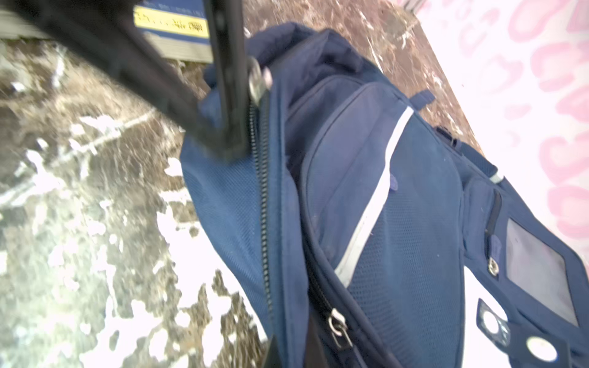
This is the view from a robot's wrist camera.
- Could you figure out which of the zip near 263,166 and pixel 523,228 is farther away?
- Pixel 523,228.
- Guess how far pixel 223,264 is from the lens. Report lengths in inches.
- ~6.4 in.
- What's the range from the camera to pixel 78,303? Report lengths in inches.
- ~5.0 in.
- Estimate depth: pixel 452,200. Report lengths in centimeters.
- ~19.5 cm.
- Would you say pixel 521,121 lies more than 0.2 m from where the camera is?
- Yes.
